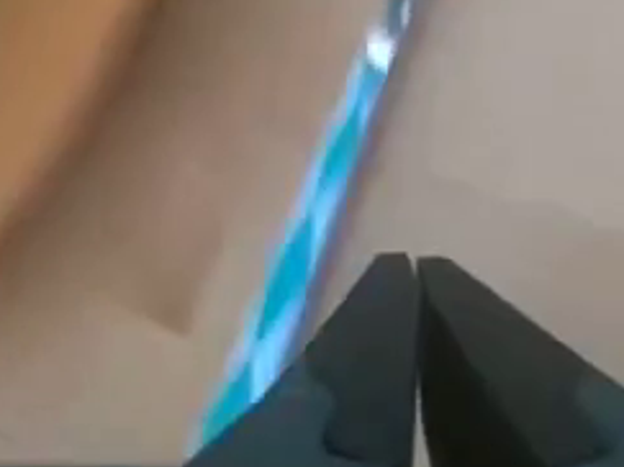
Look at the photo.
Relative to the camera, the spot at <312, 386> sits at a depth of 0.067 m.
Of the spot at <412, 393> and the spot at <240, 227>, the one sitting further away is the spot at <240, 227>.
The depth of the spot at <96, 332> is 0.185 m.
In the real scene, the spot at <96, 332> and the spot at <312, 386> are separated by 0.127 m, point to point.
